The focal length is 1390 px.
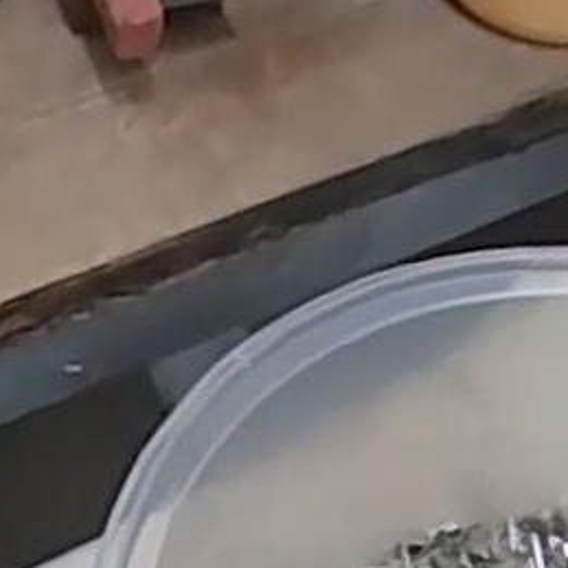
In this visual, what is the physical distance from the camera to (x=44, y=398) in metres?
0.346

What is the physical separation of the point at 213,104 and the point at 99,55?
1.27 inches

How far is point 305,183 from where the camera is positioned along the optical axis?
1.026 feet

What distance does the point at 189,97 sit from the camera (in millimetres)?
332

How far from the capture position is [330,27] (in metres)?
0.354

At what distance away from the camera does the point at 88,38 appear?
0.344 metres

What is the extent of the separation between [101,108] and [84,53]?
0.75 inches

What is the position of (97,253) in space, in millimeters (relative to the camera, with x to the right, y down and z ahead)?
(-40, -7, 295)

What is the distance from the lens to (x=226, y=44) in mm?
346

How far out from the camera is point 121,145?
32.1cm

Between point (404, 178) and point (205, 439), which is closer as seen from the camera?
point (205, 439)

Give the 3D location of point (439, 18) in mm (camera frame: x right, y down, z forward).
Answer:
(40, -68, 354)

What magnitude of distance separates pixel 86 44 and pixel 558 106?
117 mm

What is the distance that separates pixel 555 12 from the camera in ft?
1.119

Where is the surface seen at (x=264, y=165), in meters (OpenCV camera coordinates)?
(-0.004, -0.027, 0.314)

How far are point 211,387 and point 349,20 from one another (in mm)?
168

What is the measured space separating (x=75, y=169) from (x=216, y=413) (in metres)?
0.115

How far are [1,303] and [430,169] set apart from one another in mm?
108

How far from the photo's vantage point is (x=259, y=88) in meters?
0.338
